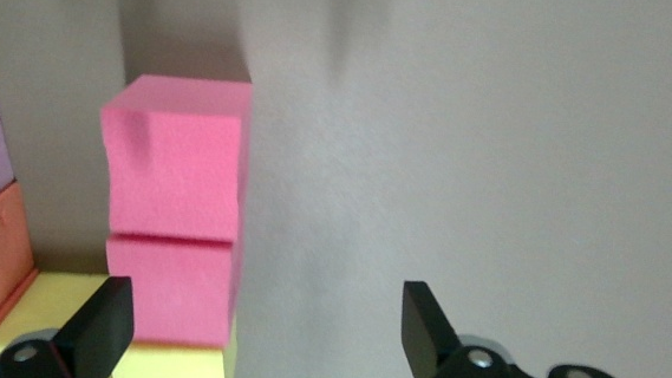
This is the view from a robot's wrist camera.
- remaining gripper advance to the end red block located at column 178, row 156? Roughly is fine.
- 1 in.
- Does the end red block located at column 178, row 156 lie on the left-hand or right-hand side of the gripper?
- Left.
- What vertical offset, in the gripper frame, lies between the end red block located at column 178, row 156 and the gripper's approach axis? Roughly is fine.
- Up 2 in.
